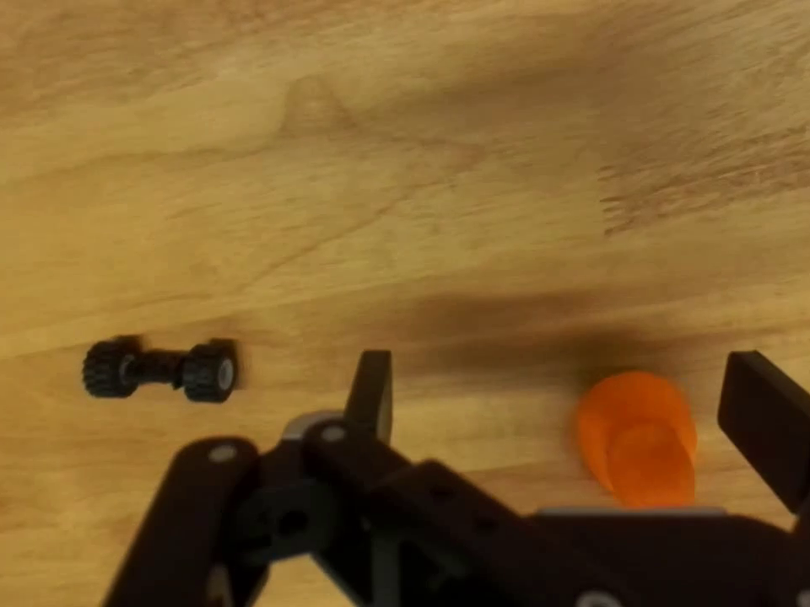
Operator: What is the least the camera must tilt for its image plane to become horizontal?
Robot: 20 degrees.
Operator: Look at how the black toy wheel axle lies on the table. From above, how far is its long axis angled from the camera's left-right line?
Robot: 2 degrees.
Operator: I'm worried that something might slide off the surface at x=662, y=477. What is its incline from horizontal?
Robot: 21 degrees.
